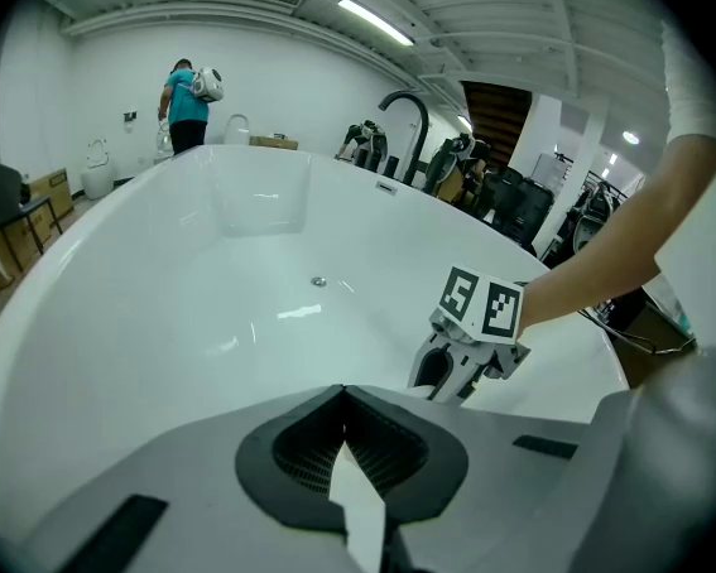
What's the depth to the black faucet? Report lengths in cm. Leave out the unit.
50.9
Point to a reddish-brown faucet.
No reddish-brown faucet visible
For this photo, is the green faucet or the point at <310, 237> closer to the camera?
Not in frame
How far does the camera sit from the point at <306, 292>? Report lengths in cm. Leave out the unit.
71.8
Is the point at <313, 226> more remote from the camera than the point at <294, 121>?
No
